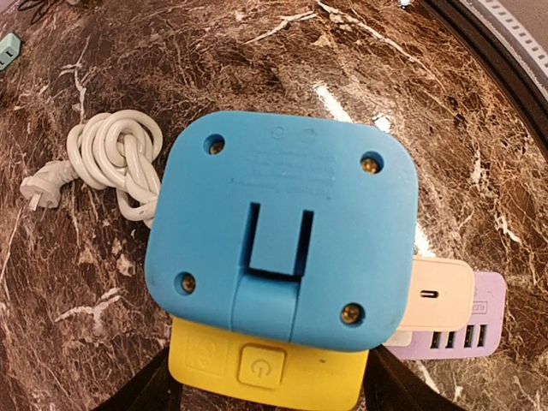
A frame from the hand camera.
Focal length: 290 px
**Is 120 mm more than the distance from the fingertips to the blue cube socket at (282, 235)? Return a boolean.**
True

